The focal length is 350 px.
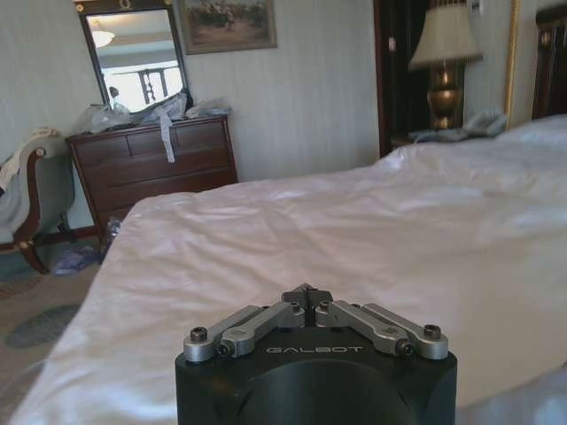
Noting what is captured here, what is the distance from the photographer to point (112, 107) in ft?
8.858

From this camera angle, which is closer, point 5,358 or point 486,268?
point 486,268

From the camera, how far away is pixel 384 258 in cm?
67.6

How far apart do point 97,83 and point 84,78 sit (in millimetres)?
102

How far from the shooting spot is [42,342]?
1.665 metres

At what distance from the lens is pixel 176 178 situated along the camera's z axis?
276.7 centimetres

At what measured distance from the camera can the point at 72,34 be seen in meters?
2.716

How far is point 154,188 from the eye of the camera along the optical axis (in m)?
2.743

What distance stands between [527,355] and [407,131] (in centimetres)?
344.5

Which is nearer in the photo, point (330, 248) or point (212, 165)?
point (330, 248)

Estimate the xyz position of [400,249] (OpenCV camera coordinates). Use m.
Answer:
(0.236, 0.066, 0.712)

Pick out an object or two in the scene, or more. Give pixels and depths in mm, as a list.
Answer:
- white sheet (354, 221): 905 mm

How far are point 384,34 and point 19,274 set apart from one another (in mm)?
3645

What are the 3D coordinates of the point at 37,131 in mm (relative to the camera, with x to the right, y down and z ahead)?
(-1690, -583, 2361)

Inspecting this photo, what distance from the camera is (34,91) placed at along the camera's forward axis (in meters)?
2.762

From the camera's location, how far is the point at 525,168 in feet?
3.167

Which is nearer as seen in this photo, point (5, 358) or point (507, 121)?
point (5, 358)

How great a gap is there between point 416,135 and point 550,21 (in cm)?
82.0
